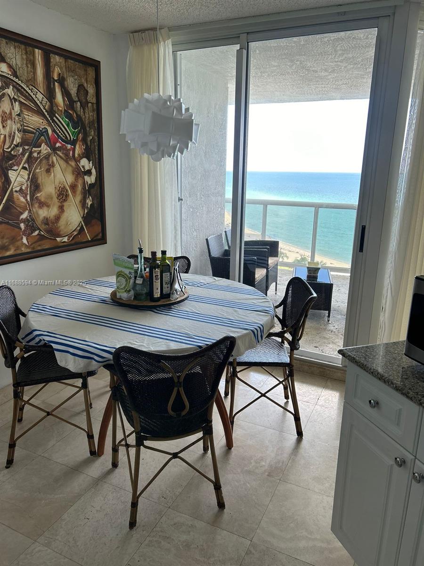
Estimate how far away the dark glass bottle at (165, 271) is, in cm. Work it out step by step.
Opposite edges: (165, 250), (165, 298)
Physical size ≈ 29.1 cm
Size in pixels = 298 − 250 = 48 px
Focal length ≈ 410 px
Distance from the camera = focal length × physical size ÷ size in pixels = 410 × 29.1 ÷ 48 = 248.6 cm
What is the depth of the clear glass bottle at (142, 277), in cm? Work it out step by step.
Opposite edges: (140, 246), (140, 301)
Physical size ≈ 32.7 cm
Size in pixels = 301 − 246 = 55 px
Distance from the camera = focal length × physical size ÷ size in pixels = 410 × 32.7 ÷ 55 = 243.8 cm
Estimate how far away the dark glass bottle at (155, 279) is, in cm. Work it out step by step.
Opposite edges: (154, 251), (154, 301)
Physical size ≈ 30.1 cm
Size in pixels = 301 − 251 = 50 px
Distance from the camera = focal length × physical size ÷ size in pixels = 410 × 30.1 ÷ 50 = 246.8 cm
